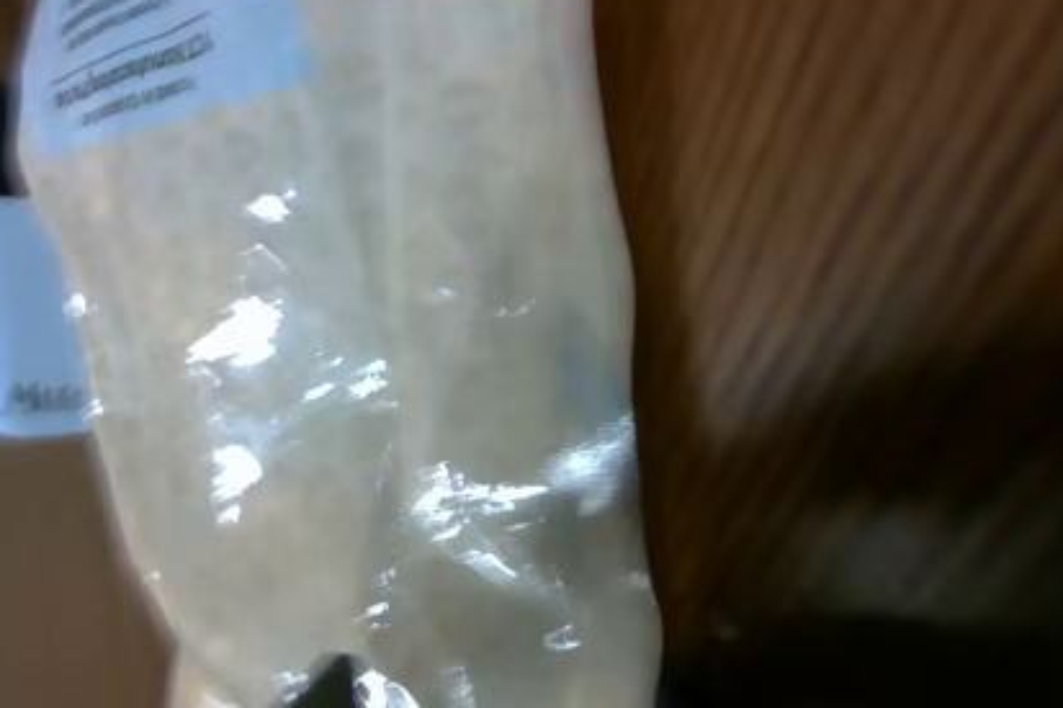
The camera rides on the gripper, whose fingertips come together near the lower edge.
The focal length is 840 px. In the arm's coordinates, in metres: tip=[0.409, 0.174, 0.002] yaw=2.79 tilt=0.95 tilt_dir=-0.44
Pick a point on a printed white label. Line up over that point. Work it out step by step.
Printed white label: pixel (168, 24)
Where the gripper would land: (527, 682)
Gap right in the image ≈ -0.077 m
Gap up in the image ≈ 0.074 m
Image right, in the arm's axes = (cos(yaw), sin(yaw)) = (cos(2.79), sin(2.79)) = (-0.939, 0.344)
Image up, in the arm's axes = (-sin(yaw), cos(yaw)) = (-0.344, -0.939)
Move = gap right × image right + gap up × image up = -0.077 × (-0.939, 0.344) + 0.074 × (-0.344, -0.939) = (0.047, -0.096) m
Goal = tip + move = (0.409, 0.174) + (0.047, -0.096) = (0.456, 0.078) m
Distance to move = √(0.047² + (-0.096)²) = 0.107 m
Lined up to begin with (within 0.02 m)? 0.107 ≥ 0.02, so no
